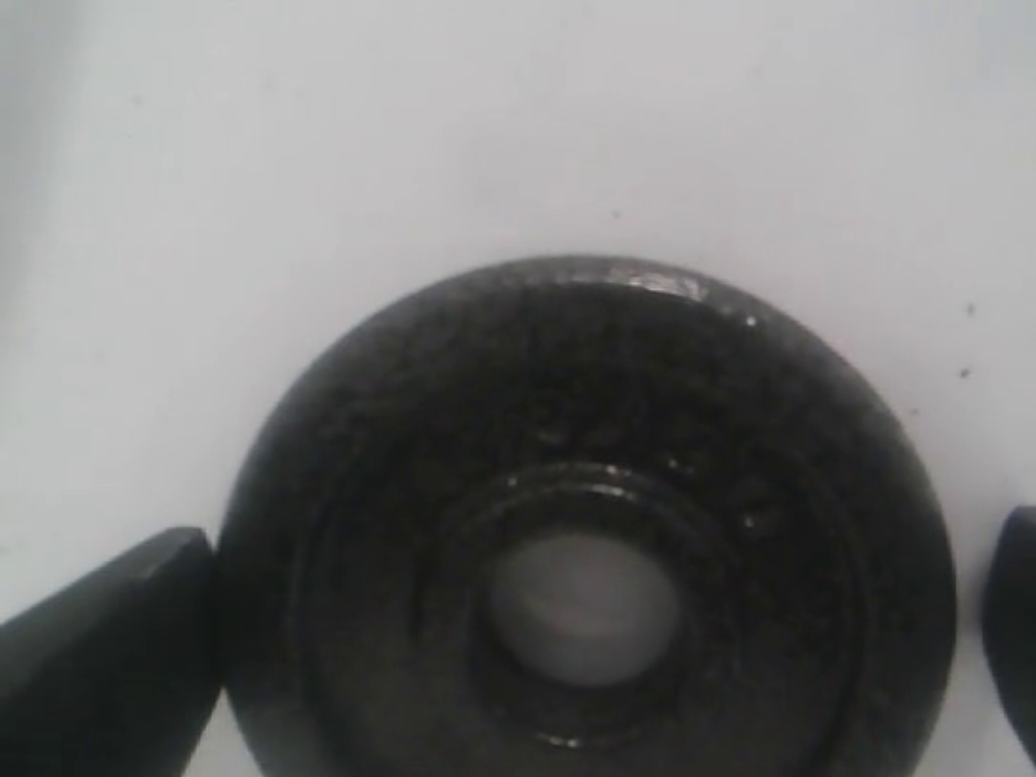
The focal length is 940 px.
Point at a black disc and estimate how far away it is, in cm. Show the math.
Location: (624, 401)
Opposite edges: (220, 587), (953, 587)
Size in the image = 953 − 220 = 733 px
Actual size ≈ 9.5 cm
Distance = focal length × actual size / size in the image = 940 × 9.5 / 733 = 12.2 cm
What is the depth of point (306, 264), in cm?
13.0
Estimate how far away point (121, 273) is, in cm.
13.2
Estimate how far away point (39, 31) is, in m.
0.13
